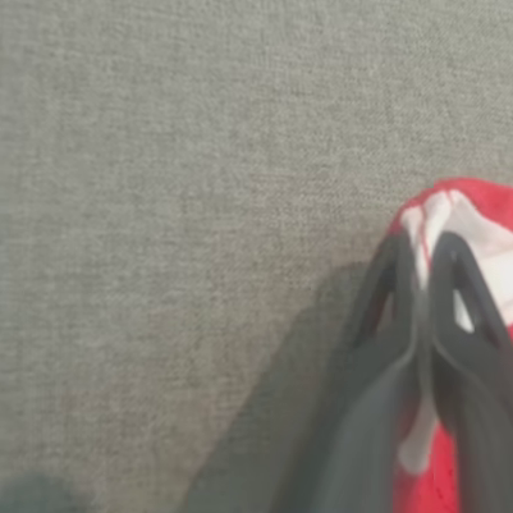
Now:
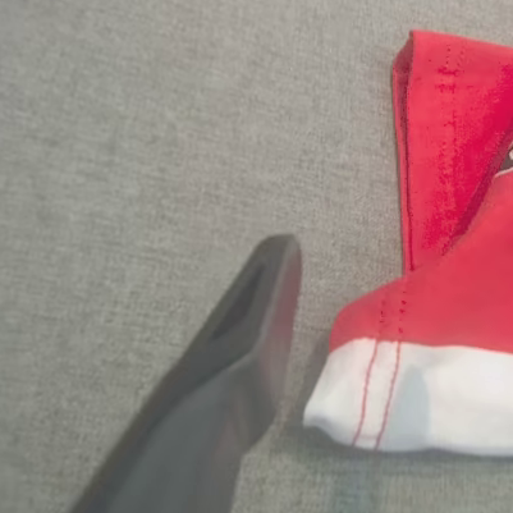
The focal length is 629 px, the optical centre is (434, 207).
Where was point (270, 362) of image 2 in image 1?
moved
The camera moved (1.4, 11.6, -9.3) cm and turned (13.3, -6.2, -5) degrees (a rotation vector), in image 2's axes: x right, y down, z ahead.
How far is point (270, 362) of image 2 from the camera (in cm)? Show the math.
Same point in image 1: it moved, so can't triangulate
Depth ≈ 8.5 cm
